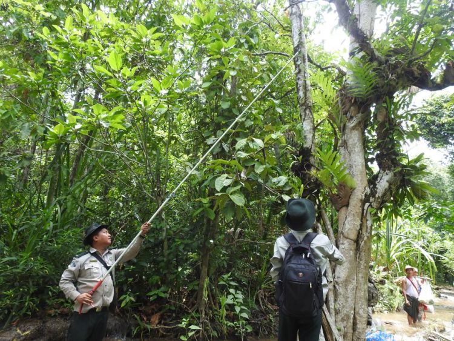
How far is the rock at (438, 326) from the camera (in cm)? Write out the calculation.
Endpoints: (428, 325), (445, 329)
Actual span ≈ 34.1 cm
Apparent span = √((445 − 428)² + (329 − 325)²) = 17 px
Focal length ≈ 290 px
Depth = focal length × actual span ÷ apparent span = 290 × 34.1 ÷ 17 = 581.7 cm
